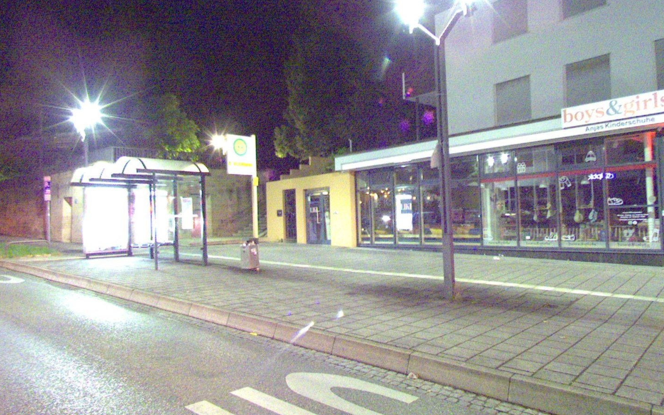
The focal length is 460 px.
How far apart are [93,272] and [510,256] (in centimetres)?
1051

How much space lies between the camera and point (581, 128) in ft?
34.5

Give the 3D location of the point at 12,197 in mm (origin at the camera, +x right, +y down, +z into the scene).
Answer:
(-19095, -584, 28239)

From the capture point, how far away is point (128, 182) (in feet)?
46.1

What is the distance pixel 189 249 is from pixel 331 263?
8.31 m

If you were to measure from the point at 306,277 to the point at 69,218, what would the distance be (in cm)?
1810

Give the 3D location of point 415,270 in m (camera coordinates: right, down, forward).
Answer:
(1.88, 1.38, 10.35)

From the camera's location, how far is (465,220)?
17.1 metres

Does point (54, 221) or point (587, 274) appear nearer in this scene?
point (587, 274)

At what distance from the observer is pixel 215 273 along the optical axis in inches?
431

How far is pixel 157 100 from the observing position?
1349 inches

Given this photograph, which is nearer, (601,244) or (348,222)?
(601,244)

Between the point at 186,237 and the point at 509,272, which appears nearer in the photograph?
the point at 509,272

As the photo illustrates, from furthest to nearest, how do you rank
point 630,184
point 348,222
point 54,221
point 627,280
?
point 54,221 > point 630,184 > point 348,222 > point 627,280

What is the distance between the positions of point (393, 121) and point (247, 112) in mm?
43517

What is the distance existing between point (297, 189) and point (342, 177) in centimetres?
284

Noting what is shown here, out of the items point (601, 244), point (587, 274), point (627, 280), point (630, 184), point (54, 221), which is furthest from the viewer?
point (54, 221)

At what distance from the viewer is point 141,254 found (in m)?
16.3

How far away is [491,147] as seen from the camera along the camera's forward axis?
12.4m

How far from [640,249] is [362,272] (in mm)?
6245

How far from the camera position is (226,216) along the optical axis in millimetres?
24221

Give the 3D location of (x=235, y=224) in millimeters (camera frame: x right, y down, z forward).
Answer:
(-5043, 883, 24528)

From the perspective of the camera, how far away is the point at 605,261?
10.7 m
